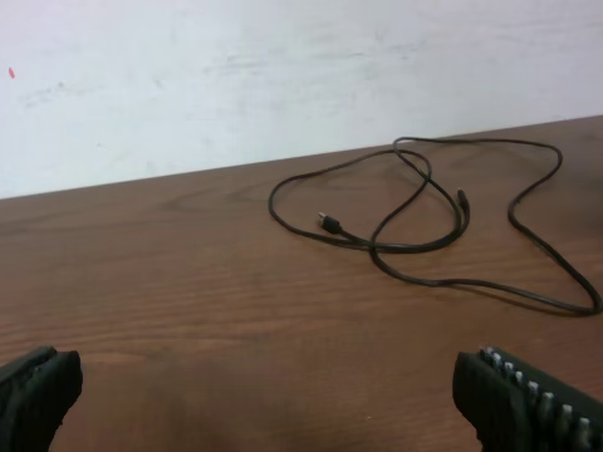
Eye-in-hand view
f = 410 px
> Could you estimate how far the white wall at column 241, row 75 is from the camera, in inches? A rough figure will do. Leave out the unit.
22
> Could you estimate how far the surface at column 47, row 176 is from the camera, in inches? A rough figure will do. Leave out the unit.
22
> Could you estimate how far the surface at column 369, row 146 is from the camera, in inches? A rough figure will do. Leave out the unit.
25
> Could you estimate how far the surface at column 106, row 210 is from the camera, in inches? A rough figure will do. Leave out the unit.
20
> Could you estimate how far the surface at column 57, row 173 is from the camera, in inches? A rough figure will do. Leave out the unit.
22
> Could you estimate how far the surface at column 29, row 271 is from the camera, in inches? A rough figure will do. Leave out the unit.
16
